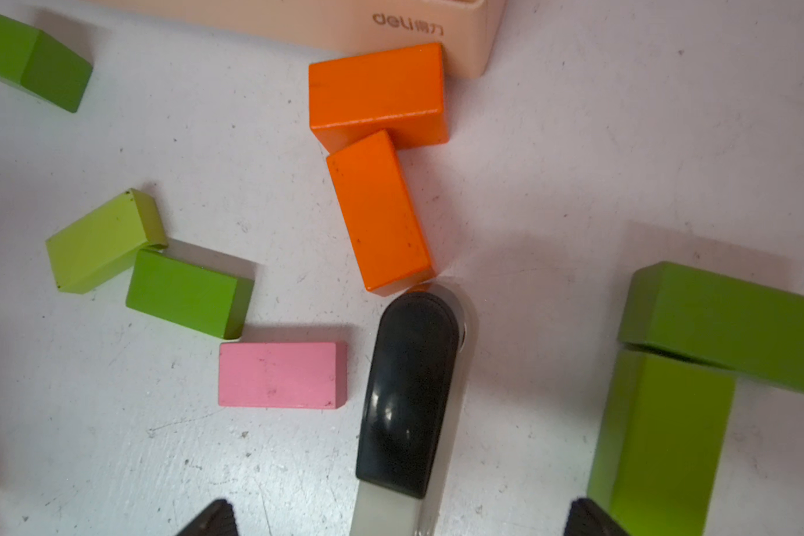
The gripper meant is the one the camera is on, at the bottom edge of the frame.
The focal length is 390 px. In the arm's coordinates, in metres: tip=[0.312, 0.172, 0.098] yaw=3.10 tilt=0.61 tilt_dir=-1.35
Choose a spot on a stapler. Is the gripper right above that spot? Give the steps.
Stapler: pixel (409, 386)
Going straight down, the gripper lands at: (428, 476)
Offset right in the image ≈ -0.006 m
Offset up in the image ≈ 0.028 m
Image right, in the arm's axes = (cos(yaw), sin(yaw)) = (cos(3.10), sin(3.10)) = (-0.999, 0.042)
Image up, in the arm's axes = (-sin(yaw), cos(yaw)) = (-0.042, -0.999)
Move = offset right · image right + offset up · image up = -0.006 · (-0.999, 0.042) + 0.028 · (-0.042, -0.999) = (0.005, -0.028) m
Target = tip + move = (0.312, 0.172) + (0.005, -0.028) = (0.317, 0.144) m
Length of the move = √(0.005² + (-0.028)²) = 0.028 m
Lined up (within 0.02 m)? 0.028 ≥ 0.02, so no
